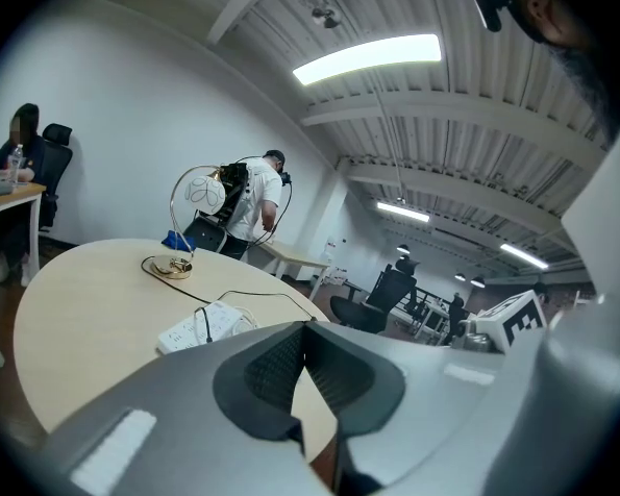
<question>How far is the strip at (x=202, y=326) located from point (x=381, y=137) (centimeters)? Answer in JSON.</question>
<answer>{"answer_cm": 285}</answer>
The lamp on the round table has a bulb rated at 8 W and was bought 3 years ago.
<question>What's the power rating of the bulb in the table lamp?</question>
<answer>8 W</answer>
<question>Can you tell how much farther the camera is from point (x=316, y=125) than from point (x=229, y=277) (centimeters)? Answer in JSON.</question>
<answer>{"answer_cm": 158}</answer>
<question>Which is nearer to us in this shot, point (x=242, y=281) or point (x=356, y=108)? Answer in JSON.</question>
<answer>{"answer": "point (x=242, y=281)"}</answer>
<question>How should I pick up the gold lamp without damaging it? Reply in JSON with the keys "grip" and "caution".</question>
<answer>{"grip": "hold it by the metal stem or base", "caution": "avoid squeezing the shade and mind the cord"}</answer>
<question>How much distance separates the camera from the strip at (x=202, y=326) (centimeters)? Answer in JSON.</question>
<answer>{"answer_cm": 27}</answer>
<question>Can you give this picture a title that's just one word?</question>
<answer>Workspace</answer>
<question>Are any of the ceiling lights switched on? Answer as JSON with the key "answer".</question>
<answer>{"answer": "yes"}</answer>
